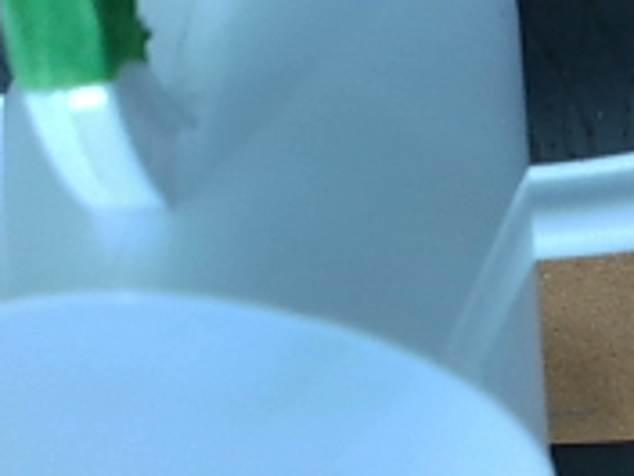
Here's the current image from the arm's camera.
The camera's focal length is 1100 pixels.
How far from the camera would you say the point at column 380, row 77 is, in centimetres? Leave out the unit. 11.4
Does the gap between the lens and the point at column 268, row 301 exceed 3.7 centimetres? yes
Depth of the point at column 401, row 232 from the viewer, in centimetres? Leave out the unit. 10.3
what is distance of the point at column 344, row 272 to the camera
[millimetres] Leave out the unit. 97
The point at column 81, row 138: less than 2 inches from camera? no
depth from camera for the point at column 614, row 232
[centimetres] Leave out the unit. 19.3
